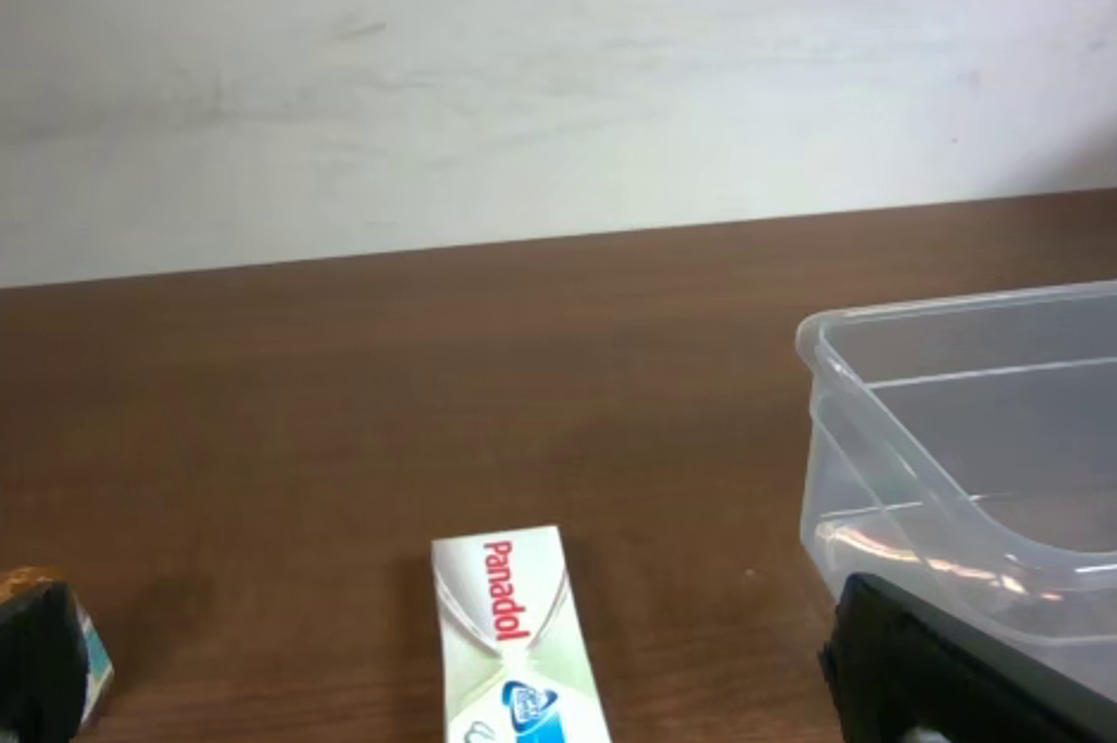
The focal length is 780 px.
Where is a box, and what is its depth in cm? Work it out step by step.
Position in the image: (522, 698)
Opposite edges: (444, 658), (584, 649)
Size in the image = √((584 − 444)² + (658 − 649)²) = 140 px
Physical size ≈ 4.6 cm
Distance = focal length × physical size ÷ size in the image = 780 × 4.6 ÷ 140 = 25.6 cm
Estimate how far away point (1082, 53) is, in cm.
57.4
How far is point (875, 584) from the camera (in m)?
0.089
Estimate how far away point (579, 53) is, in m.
0.553
